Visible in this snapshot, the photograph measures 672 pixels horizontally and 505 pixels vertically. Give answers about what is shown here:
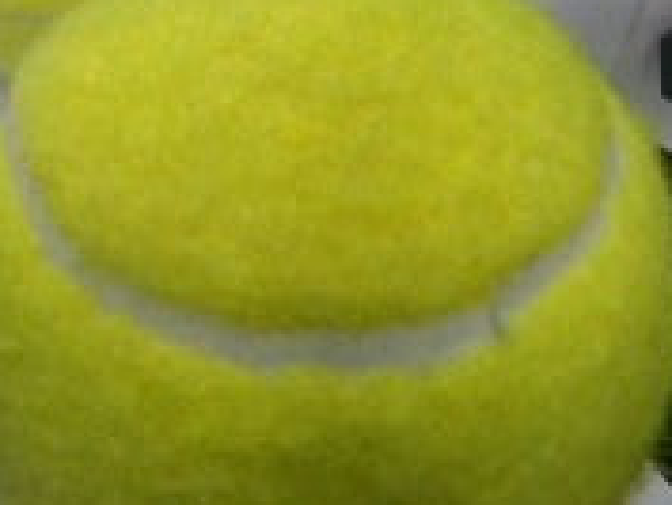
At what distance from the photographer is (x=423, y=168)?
0.065m

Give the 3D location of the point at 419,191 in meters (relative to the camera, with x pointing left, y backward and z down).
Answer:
(-0.006, -0.064, -0.005)

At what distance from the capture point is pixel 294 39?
6.7cm

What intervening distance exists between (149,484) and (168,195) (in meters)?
0.022

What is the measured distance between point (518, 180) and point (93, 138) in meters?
0.034

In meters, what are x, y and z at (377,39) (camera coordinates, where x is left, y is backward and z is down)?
(-0.003, -0.068, -0.017)

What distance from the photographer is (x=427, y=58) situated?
0.225ft

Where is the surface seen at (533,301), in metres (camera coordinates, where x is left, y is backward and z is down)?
(-0.015, -0.067, 0.004)

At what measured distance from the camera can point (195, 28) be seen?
0.068 meters

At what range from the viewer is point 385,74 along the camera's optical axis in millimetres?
67

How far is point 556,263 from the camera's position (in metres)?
0.068

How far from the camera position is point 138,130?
0.064 metres

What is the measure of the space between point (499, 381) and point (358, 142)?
2.1 centimetres

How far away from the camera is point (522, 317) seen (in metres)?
0.066

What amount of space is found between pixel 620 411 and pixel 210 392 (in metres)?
0.035

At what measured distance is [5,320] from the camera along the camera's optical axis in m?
0.066
